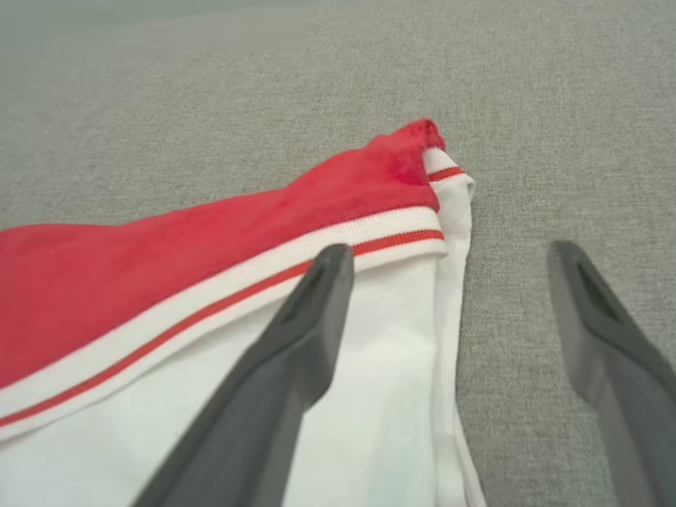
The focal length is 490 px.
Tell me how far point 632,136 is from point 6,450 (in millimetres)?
254

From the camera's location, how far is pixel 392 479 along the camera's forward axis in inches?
5.41

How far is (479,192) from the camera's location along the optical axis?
0.616 feet

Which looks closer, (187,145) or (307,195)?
(307,195)

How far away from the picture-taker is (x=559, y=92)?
21.4cm

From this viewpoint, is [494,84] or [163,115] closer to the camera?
[494,84]

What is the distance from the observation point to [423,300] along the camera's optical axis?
0.161 m

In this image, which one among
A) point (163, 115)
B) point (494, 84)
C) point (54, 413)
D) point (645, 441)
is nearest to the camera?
point (645, 441)

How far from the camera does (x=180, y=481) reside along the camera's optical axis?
0.066 metres

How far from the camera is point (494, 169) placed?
19.3 centimetres

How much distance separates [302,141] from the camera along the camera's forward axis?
0.234 meters

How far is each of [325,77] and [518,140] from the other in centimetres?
11.8

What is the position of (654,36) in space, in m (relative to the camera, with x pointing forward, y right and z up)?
(0.228, 0.167, 0.115)

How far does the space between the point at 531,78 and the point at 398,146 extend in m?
0.086

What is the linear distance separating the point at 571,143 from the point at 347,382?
0.432 feet

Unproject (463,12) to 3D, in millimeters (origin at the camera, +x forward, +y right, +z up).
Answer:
(288, 77, 150)

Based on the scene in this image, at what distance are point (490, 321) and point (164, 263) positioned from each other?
0.411ft

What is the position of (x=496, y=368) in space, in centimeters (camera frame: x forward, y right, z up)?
(14.6, 4.8, -3.5)

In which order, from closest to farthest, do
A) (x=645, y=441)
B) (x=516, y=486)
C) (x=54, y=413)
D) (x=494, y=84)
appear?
(x=645, y=441), (x=516, y=486), (x=54, y=413), (x=494, y=84)

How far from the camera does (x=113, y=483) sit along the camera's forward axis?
0.532 feet

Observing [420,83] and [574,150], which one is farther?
[420,83]

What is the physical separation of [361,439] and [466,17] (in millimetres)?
251

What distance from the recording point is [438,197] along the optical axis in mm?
184
